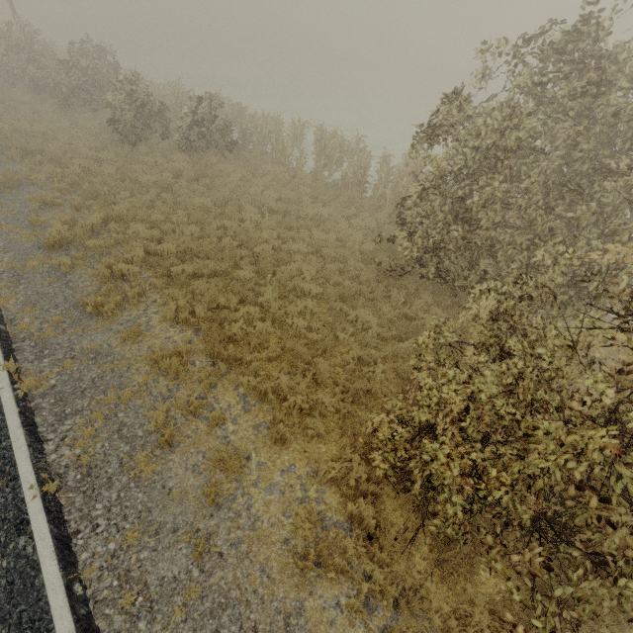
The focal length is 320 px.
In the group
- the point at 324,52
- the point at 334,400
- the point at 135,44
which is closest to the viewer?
the point at 334,400

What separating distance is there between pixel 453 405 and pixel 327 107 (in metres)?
35.0

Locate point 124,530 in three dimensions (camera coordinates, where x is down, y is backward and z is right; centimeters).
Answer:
(321, -475, -289)

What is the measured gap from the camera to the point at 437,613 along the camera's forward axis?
4121 millimetres

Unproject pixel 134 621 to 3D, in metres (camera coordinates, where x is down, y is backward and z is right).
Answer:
(3.92, -4.07, -2.35)

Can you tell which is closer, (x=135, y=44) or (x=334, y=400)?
(x=334, y=400)

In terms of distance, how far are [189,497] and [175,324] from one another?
4.09 metres

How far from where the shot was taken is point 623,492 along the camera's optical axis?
333 cm

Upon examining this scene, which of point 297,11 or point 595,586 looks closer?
point 595,586

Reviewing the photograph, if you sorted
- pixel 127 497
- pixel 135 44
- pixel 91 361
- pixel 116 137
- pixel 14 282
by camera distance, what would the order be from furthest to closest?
pixel 135 44 → pixel 116 137 → pixel 14 282 → pixel 91 361 → pixel 127 497

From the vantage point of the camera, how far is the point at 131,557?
4.53 m

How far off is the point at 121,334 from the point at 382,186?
1134 centimetres

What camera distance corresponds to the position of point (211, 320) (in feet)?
27.1

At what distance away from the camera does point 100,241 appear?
931cm

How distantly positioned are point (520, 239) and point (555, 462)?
18.8 ft

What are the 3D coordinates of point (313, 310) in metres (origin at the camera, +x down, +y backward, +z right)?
(-0.18, -8.93, -0.10)

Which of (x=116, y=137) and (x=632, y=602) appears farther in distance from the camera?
(x=116, y=137)

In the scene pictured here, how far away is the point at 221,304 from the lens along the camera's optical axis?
8.49 meters

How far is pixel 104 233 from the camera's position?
10.4 m

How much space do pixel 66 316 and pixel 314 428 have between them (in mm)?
6504
